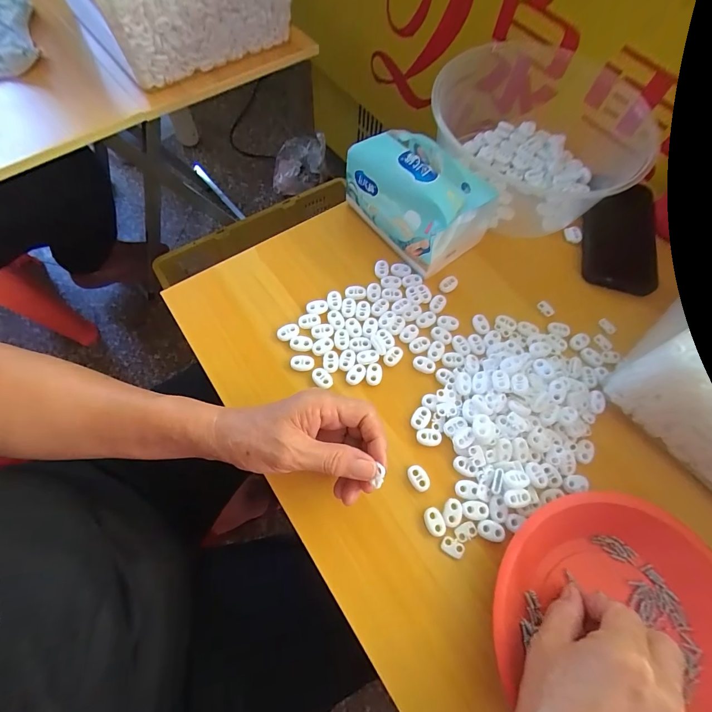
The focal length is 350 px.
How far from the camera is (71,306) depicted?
3.083ft

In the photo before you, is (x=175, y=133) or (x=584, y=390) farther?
(x=175, y=133)

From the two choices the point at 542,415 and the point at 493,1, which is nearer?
the point at 542,415

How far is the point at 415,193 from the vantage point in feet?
1.111

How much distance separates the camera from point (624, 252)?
16.21 inches

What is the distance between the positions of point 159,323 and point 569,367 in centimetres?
94.2

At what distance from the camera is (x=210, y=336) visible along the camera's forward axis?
1.201ft

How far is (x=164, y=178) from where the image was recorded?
70.3 centimetres

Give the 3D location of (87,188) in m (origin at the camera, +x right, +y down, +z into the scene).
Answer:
(-0.533, -0.334, 0.701)

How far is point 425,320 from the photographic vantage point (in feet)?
1.206

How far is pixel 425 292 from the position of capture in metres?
0.379

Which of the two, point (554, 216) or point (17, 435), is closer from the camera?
point (17, 435)

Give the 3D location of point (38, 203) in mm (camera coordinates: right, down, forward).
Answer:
(-624, -301, 694)

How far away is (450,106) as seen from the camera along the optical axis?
0.620 m

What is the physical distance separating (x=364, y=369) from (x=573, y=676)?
9.86 inches

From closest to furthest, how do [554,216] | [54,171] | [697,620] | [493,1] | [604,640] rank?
[604,640] → [697,620] → [554,216] → [493,1] → [54,171]

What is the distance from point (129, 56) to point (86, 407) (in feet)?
1.561

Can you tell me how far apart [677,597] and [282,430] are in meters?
0.340

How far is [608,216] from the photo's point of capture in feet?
1.405

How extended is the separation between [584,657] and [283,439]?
0.226 meters

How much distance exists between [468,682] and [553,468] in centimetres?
17.7

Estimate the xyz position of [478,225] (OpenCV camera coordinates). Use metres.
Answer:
(0.129, -0.137, 0.371)

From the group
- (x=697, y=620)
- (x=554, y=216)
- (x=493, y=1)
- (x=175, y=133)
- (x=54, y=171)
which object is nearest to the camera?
(x=697, y=620)
